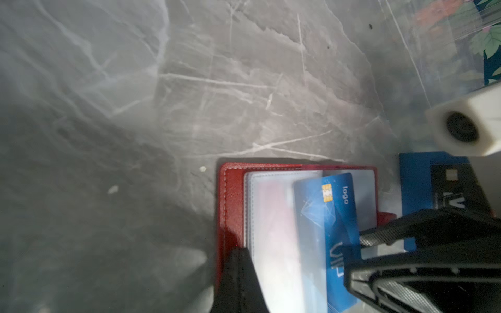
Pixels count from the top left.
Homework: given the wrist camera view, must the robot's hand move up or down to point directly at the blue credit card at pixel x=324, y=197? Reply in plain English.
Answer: Nudge it up.
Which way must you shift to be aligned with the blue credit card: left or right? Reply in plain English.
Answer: Right, no doubt.
